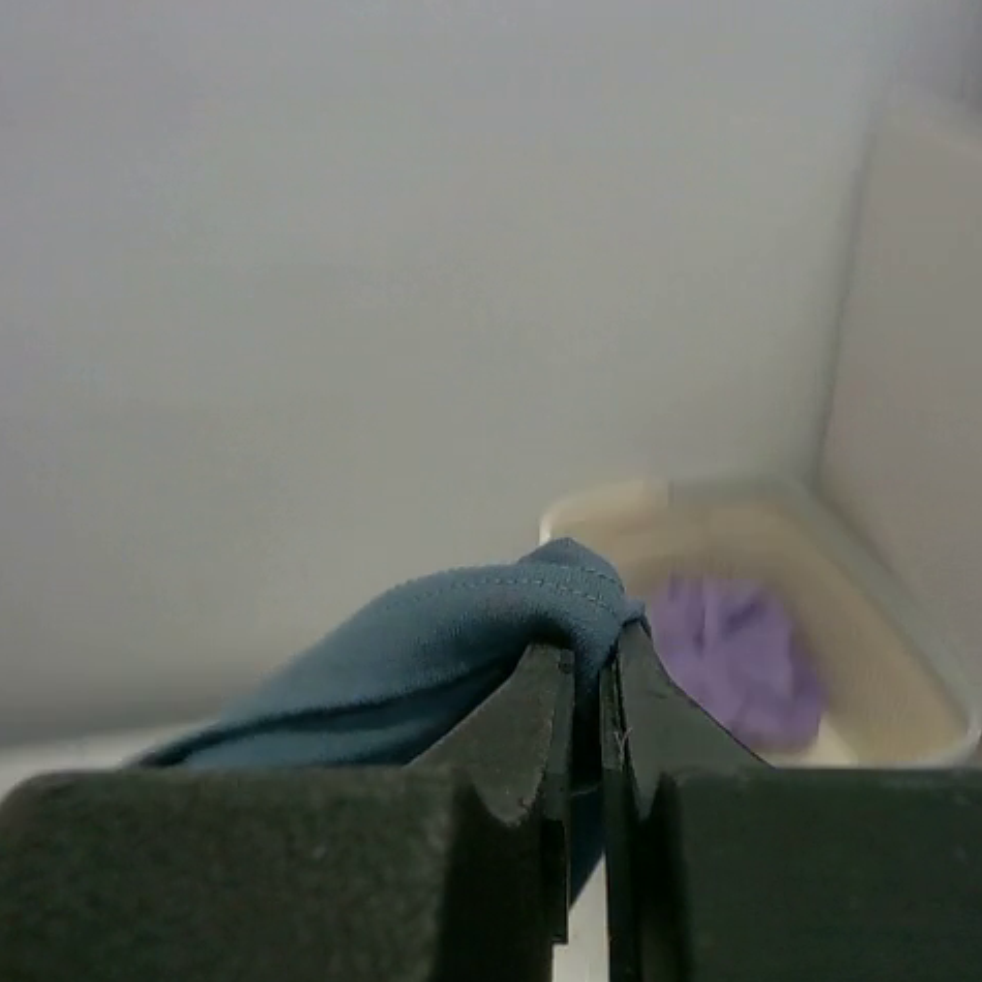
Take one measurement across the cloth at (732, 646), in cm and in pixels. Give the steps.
True size: about 19.2 cm
Edges: (669, 583), (817, 731)
Size in pixels = sqrt((817 - 669)^2 + (731 - 583)^2) = 209 px
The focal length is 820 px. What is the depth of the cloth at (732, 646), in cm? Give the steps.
Distance = focal length * true size / size in pixels = 820 * 19.2 / 209 = 75.3 cm
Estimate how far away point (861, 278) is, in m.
0.68
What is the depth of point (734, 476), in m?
0.80
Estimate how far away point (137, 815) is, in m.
0.03
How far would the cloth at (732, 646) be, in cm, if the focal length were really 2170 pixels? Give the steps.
Distance = focal length * true size / size in pixels = 2170 * 19.2 / 209 = 199.3 cm
